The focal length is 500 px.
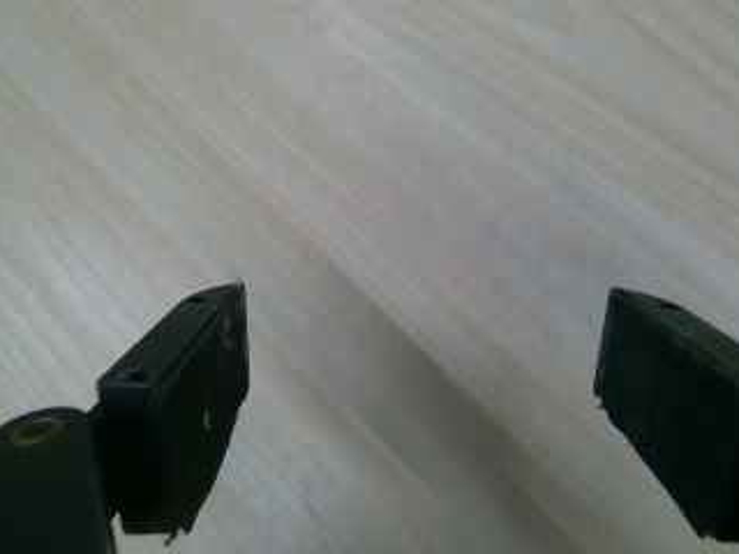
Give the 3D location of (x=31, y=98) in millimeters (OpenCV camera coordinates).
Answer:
(-110, -58, 163)

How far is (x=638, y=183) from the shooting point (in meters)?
0.138

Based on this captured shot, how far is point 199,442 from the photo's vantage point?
0.074 metres

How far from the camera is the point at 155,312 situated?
0.146 m

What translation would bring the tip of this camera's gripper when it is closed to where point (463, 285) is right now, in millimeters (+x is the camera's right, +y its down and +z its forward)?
(16, -4, 26)

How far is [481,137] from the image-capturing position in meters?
0.145

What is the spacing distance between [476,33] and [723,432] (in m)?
0.128

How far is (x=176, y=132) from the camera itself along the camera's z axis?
0.156m

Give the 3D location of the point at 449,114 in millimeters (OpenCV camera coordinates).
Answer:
(24, -48, 147)

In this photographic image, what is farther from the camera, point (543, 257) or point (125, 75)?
point (125, 75)

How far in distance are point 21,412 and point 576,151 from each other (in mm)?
176

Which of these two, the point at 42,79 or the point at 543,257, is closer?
the point at 543,257

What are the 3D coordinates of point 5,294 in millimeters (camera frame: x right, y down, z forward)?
(-110, 5, 151)

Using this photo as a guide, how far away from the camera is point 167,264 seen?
149 mm

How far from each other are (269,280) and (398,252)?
0.124ft

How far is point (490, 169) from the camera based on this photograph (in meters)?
0.143

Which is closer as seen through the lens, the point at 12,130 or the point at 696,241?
the point at 696,241

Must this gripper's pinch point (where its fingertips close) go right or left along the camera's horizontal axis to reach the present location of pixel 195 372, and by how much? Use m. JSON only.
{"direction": "left", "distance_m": 0.035}

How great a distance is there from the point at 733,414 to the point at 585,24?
0.415ft

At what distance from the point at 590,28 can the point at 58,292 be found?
0.177 meters

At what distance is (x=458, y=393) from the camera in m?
0.134

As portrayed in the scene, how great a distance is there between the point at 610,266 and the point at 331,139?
0.087 meters

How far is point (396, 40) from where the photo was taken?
0.153 metres

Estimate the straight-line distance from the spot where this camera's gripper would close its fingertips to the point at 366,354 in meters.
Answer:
0.032

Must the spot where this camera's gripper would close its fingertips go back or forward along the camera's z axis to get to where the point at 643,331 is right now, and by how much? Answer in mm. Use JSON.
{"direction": "back", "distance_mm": 30}
